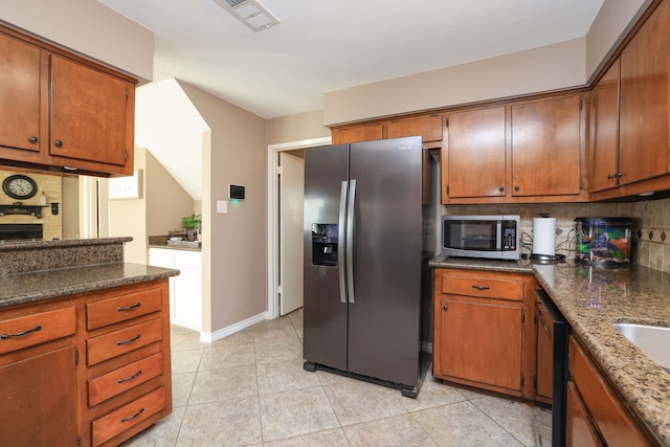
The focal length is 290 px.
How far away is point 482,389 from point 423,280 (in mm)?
874

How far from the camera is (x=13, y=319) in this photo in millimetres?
1155

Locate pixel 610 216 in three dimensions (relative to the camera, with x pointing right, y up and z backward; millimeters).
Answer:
(2067, 55, -2207)

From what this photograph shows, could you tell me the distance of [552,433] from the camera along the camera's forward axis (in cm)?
120

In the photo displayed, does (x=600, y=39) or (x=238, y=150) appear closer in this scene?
(x=600, y=39)

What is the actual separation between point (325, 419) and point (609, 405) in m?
1.52

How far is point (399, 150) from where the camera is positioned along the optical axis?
2.05 metres

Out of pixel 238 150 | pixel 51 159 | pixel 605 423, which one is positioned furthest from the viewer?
pixel 238 150

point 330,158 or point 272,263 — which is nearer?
point 330,158

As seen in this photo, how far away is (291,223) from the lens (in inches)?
148

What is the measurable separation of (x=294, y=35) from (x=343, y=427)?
8.14 ft

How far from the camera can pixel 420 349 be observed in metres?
2.09

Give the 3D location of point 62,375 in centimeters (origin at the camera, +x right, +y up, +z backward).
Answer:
(-121, -67, -130)

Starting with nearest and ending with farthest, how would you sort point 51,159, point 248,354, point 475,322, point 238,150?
point 51,159
point 475,322
point 248,354
point 238,150

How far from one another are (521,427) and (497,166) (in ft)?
5.58

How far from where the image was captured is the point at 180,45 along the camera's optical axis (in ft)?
6.77

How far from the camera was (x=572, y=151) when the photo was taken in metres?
2.03

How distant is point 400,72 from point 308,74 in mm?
765

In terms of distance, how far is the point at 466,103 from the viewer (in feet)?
7.40

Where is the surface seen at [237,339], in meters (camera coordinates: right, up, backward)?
(-1.00, -1.18, -3.00)

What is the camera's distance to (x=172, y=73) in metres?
2.48

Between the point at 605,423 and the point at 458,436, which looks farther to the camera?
the point at 458,436

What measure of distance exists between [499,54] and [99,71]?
8.69 ft
